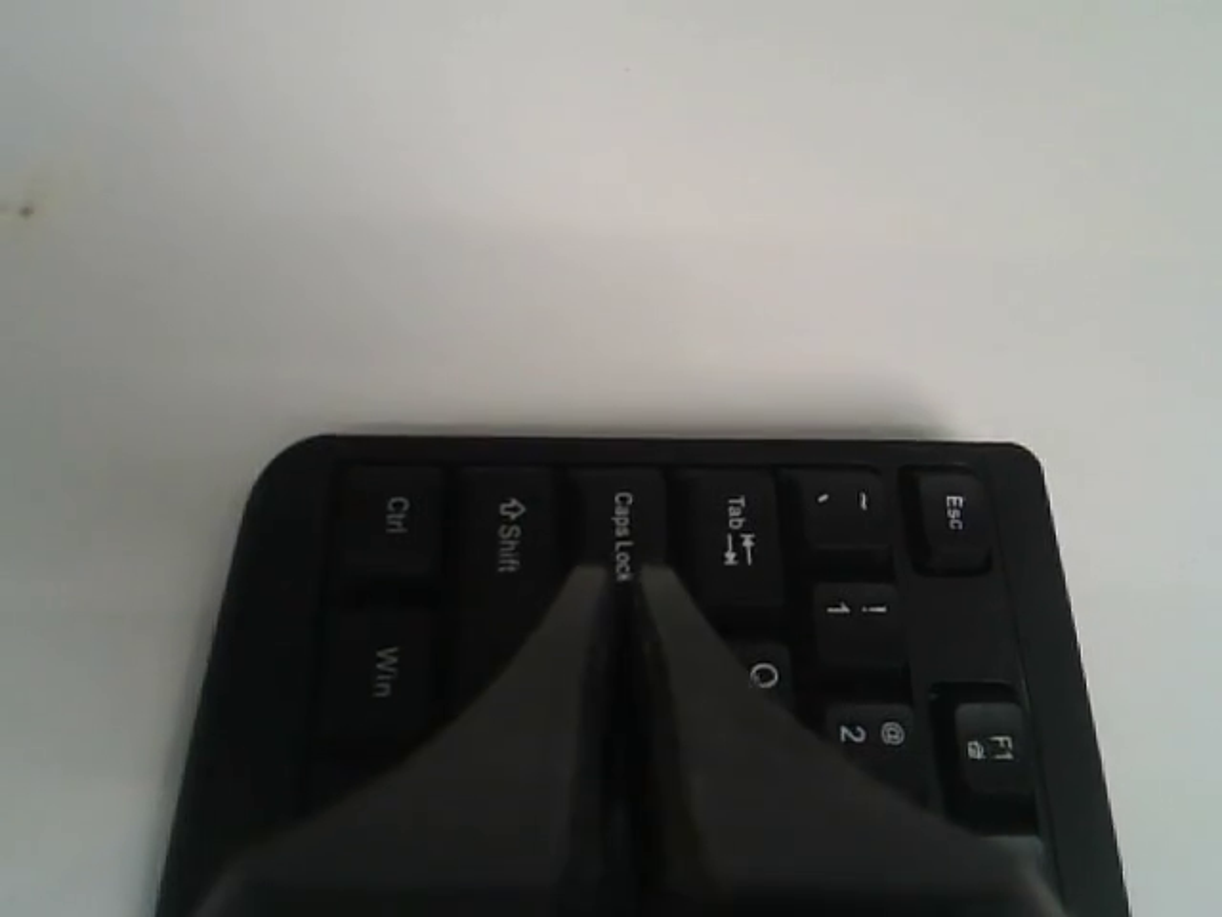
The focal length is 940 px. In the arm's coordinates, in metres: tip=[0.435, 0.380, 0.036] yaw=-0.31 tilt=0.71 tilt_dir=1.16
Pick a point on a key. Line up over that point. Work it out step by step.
Key: pixel (388, 505)
Going straight down, the gripper lands at: (590, 703)
Offset right in the image ≈ -0.036 m
Offset up in the image ≈ 0.030 m
Image right, in the arm's axes = (cos(yaw), sin(yaw)) = (cos(-0.31), sin(-0.31)) = (0.952, -0.305)
Image up, in the arm's axes = (-sin(yaw), cos(yaw)) = (0.305, 0.952)
Move = offset right × image right + offset up × image up = -0.036 × (0.952, -0.305) + 0.030 × (0.305, 0.952) = (-0.025, 0.040) m
Goal = tip + move = (0.435, 0.380) + (-0.025, 0.040) = (0.410, 0.420) m
Distance to move = √((-0.025)² + 0.040²) = 0.047 m
Lined up to begin with (within 0.02 m)? 0.047 ≥ 0.02, so no
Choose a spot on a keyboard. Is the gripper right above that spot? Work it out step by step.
Keyboard: pixel (881, 581)
Going straight down, the gripper lands at: (590, 703)
Offset right in the image ≈ 0.045 m
Offset up in the image ≈ 0.019 m
Image right, in the arm's axes = (cos(yaw), sin(yaw)) = (cos(-0.31), sin(-0.31)) = (0.952, -0.305)
Image up, in the arm's axes = (-sin(yaw), cos(yaw)) = (0.305, 0.952)
Move = offset right × image right + offset up × image up = 0.045 × (0.952, -0.305) + 0.019 × (0.305, 0.952) = (0.049, 0.004) m
Goal = tip + move = (0.435, 0.380) + (0.049, 0.004) = (0.484, 0.384) m
Distance to move = √(0.049² + 0.004²) = 0.049 m
Lined up (within 0.02 m)? 0.049 ≥ 0.02, so no
